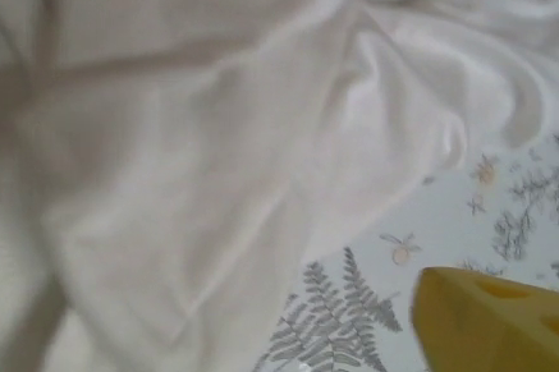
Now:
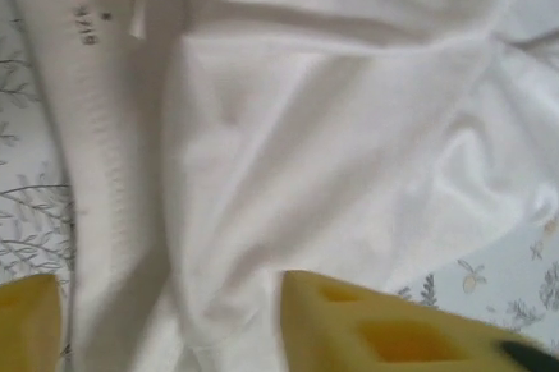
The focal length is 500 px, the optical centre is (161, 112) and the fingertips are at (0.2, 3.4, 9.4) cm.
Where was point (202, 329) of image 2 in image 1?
[115, 339]
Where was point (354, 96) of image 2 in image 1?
[216, 109]
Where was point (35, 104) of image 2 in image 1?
out of view
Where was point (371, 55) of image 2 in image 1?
[217, 69]
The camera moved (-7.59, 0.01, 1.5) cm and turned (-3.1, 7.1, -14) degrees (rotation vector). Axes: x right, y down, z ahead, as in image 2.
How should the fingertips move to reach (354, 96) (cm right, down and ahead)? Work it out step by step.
Match in image 1: (216, 109)
Lens distortion: small
Without the rotation = (216, 109) rotated by (3.1, -7.1, 14) degrees = (157, 88)
Disparity in x = 157 - 354 = -197 px
Pixels from centre = 157 - 161 = -4 px
Depth = (focal length · move right - pixels from centre · move ahead) / disparity = (500 · (-7.59) - (-4) · 1.5) / (-197) = (-3795 - (-6)) / (-197) = -3789 / (-197) = 19.2 cm
Right of the camera = (x - centre x) · depth / focal length = (354 - 161) · 19.2 / 500 = 7.4 cm
Down from the camera = (y - centre y) · depth / focal length = (96 - 112) · 19.2 / 500 = -0.6 cm
Offset = (right, down, depth) - fingertips = (7.4, -0.6, 19.2) - (0.2, 3.4, 9.4) = (7.2, -4.0, 9.8) cm
Is that point where the fingertips would close? no
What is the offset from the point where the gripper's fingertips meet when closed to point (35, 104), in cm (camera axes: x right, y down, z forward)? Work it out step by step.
Match in image 1: out of view, so can't triangulate
Estimated depth ≈ 14.9 cm
Right of the camera = (x - centre x) · depth / focal length = (35 - 161) · 14.9 / 500 = -3.8 cm
Down from the camera = (y - centre y) · depth / focal length = (104 - 112) · 14.9 / 500 = -0.2 cm
Offset = (right, down, depth) - fingertips = (-3.8, -0.2, 14.9) - (0.2, 3.4, 9.4) = (-4.0, -3.6, 5.5) cm
Is that point where the fingertips would close? no
